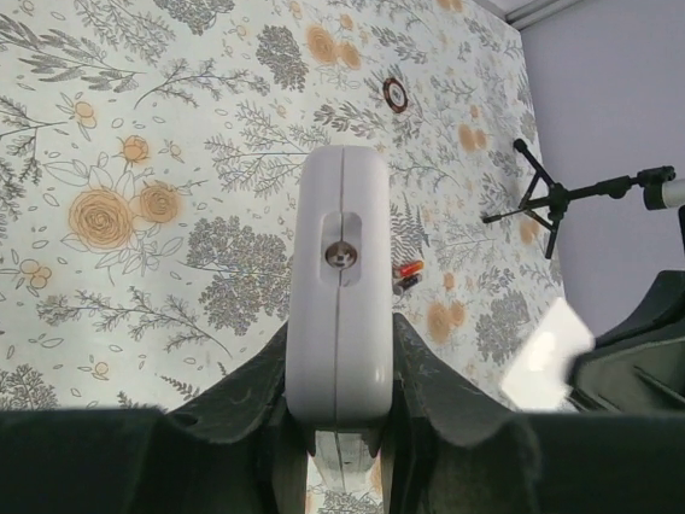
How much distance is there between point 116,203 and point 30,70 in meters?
0.091

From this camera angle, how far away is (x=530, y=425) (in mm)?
38

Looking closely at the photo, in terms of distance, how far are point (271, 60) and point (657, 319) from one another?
0.364 metres

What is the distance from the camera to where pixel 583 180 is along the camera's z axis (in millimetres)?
843

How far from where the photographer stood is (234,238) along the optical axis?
1.314ft

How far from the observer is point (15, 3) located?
1.039ft

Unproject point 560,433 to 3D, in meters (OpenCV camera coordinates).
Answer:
(0.015, 0.012, 0.035)

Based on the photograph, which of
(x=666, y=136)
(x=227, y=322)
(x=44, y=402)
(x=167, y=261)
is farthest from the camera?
(x=666, y=136)

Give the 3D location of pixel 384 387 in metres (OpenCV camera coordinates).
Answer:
(0.007, 0.021, 0.083)

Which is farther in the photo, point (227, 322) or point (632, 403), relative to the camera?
point (227, 322)

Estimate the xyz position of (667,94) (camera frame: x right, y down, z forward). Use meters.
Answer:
(0.489, -0.244, 0.757)

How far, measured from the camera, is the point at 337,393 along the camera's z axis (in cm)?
8.2

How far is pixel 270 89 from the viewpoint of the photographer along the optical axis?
0.453 metres

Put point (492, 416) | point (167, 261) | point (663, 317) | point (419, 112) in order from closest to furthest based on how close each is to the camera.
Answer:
point (492, 416) → point (663, 317) → point (167, 261) → point (419, 112)

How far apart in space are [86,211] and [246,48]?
0.203 metres

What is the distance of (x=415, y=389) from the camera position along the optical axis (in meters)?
0.090

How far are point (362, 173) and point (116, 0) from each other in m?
0.353

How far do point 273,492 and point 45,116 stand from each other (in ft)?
1.055

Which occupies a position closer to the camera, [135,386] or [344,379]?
[344,379]

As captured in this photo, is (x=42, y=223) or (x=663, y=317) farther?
(x=42, y=223)

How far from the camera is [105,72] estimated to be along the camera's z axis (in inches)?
13.75

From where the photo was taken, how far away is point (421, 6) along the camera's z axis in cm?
66.2

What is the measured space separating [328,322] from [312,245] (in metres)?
0.014
